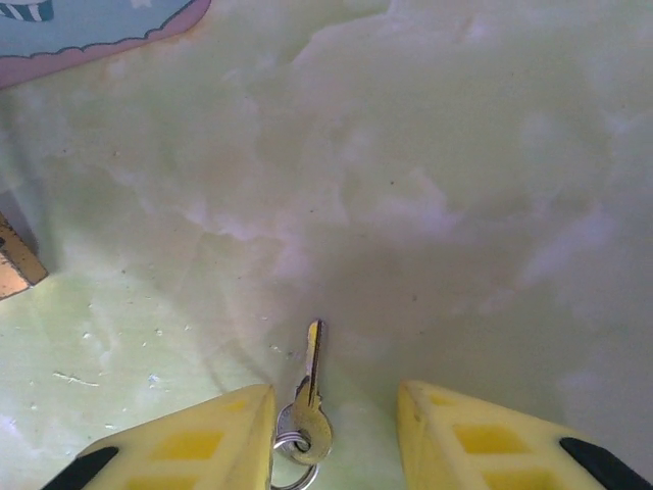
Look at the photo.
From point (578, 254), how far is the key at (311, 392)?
around 6.8 cm

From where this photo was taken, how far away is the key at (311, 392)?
around 9.8 cm

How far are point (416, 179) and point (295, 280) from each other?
around 3.9 cm

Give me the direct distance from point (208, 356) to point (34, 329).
around 6.1 cm

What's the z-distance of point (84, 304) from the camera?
around 11.7 cm

